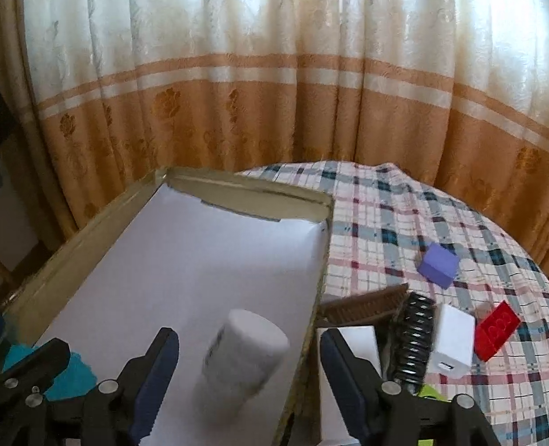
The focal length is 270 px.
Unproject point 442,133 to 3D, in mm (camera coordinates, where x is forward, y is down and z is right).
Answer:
(450, -188, 334)

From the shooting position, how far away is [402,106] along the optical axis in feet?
1.548

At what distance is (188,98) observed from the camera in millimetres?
617

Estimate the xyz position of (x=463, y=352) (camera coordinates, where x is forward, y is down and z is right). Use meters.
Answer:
(0.151, 0.089, 0.146)

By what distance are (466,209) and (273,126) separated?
0.423 meters

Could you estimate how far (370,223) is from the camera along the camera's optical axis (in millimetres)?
307

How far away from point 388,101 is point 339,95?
9.9 cm

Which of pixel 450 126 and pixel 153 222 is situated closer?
pixel 153 222

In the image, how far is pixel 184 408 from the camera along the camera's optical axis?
0.416 ft

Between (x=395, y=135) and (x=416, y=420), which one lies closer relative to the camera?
(x=416, y=420)

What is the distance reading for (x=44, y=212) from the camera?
90.0 centimetres

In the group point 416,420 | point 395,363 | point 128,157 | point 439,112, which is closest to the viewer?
point 416,420

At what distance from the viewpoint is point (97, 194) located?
805 millimetres

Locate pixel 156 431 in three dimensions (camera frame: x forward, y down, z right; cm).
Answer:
(11.2, 11.8, -6.6)

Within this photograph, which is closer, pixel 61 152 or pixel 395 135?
pixel 395 135

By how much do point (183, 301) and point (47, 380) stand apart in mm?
125

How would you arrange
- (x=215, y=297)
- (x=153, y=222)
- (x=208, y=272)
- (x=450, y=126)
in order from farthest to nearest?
(x=450, y=126), (x=153, y=222), (x=208, y=272), (x=215, y=297)

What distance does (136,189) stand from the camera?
0.254 meters

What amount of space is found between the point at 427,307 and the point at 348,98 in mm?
459

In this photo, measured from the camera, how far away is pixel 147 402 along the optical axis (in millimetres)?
63

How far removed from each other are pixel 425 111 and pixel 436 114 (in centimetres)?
2.4

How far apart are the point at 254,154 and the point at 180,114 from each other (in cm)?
21.8

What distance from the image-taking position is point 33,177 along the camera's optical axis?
79.2cm
